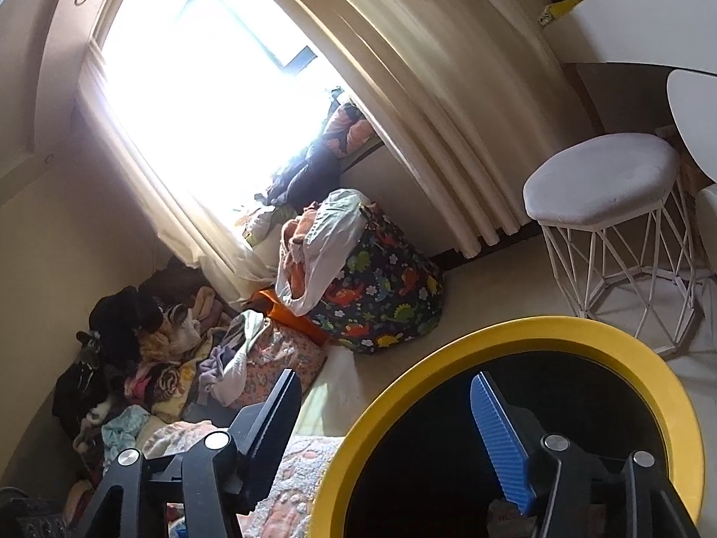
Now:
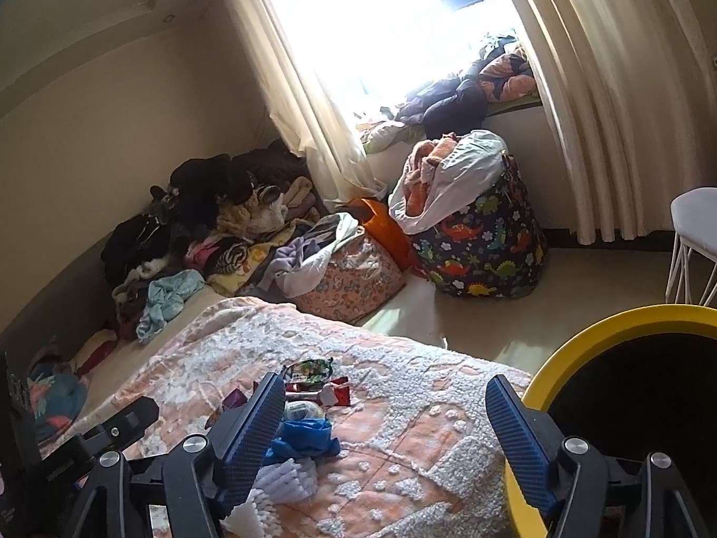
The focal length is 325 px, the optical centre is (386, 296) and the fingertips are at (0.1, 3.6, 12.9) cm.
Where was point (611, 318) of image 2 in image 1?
[425, 360]
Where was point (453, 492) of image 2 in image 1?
out of view
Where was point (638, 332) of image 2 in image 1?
[458, 368]
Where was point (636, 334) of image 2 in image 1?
[456, 370]
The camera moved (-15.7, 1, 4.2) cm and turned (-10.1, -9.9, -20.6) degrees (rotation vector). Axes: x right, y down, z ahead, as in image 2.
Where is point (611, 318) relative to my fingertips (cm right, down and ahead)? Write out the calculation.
In image 1: (425, 360)
Lens distortion: too large to triangulate
Estimated depth: about 24.4 cm
Right of the camera: about 20.7 cm
Down from the camera: about 2.0 cm
From the fingertips = (right, down, depth) - fingertips = (20.7, 2.0, 24.4) - (0.1, 3.6, 12.9) = (20.6, -1.6, 11.5) cm
Between the fingers? no
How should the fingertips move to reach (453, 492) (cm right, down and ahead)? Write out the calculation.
In image 1: out of view, so can't triangulate
Estimated depth: about 21.4 cm
Right of the camera: about 5.3 cm
Down from the camera: about 15.2 cm
From the fingertips = (right, down, depth) - fingertips = (5.3, 15.2, 21.4) - (0.1, 3.6, 12.9) = (5.2, 11.6, 8.5) cm
Between the fingers? no
